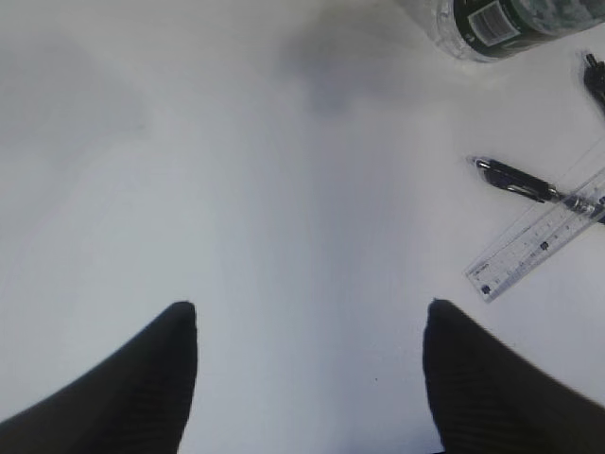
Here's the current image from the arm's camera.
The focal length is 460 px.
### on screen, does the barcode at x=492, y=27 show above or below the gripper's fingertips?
above

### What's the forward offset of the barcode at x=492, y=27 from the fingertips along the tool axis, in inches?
about 6.6 inches

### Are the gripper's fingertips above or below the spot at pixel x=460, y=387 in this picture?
above

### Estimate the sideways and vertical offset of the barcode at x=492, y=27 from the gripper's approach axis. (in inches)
right: 3.8 inches, then up: 2.9 inches

